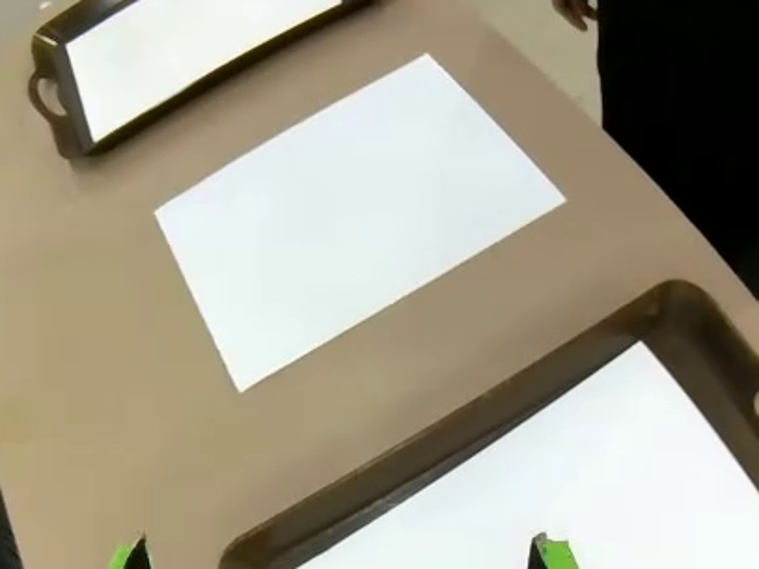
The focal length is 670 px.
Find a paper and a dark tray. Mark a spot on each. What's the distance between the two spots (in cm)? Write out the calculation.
Paper: pixel (398, 183), depth ≈ 54.5 cm
Dark tray: pixel (676, 319), depth ≈ 43.4 cm
Offset across the image ≈ 22.2 cm
Depth offset = 54.5 - 43.4 = 11.1 cm
Total distance = √(offset across the image² + depth offset²) = √(22.2² + 11.1²) = 24.8 cm
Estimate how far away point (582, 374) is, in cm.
44.0
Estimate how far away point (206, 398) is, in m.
0.514
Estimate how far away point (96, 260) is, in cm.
59.5
